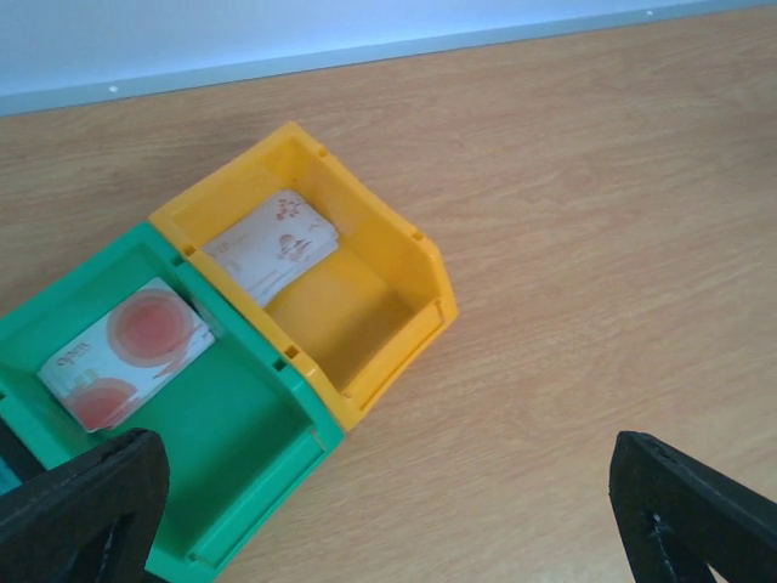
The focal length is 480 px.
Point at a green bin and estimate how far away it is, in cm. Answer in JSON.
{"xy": [242, 450], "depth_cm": 32.1}
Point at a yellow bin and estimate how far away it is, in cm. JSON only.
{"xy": [358, 321], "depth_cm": 36.8}
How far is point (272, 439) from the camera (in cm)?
32.6
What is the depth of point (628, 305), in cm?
41.5
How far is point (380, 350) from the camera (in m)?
0.32
